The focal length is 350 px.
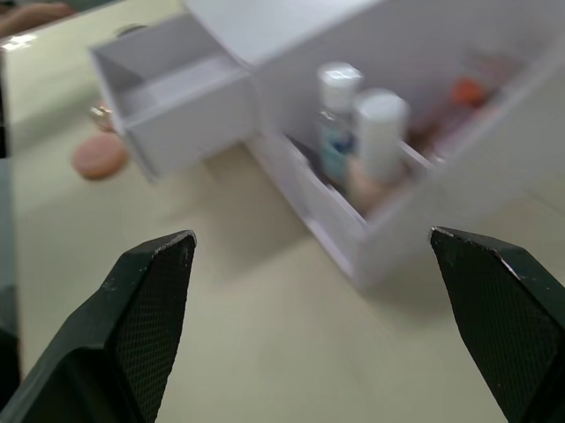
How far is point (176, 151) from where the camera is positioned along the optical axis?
24.5cm

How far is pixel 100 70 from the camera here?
0.275 meters

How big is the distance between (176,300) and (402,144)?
0.151 metres

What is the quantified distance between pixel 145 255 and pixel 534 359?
0.253 feet

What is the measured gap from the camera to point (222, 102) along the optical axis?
236 millimetres

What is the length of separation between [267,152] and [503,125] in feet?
0.547

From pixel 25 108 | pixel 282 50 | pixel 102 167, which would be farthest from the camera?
pixel 25 108

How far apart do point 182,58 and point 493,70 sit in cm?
27.2

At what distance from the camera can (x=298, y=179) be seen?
262 millimetres

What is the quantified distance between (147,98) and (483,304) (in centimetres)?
30.5

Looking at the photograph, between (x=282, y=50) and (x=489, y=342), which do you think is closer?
(x=489, y=342)

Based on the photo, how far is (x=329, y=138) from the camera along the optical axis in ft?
0.797

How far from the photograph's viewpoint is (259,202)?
1.025ft

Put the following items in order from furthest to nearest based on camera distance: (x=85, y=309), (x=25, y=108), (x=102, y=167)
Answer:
(x=25, y=108) → (x=102, y=167) → (x=85, y=309)

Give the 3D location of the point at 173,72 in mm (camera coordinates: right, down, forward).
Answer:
(-105, -127, 328)

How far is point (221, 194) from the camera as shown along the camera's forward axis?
12.78 inches

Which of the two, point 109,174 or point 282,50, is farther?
point 109,174

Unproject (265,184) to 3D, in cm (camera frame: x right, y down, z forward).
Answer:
(-1.7, -2.1, 32.5)

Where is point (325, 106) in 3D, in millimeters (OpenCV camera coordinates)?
(27, -66, 229)

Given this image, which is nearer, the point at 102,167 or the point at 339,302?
the point at 339,302

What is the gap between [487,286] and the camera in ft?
0.245

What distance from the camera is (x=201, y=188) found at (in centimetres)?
33.4

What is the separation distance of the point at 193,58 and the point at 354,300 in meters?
0.268
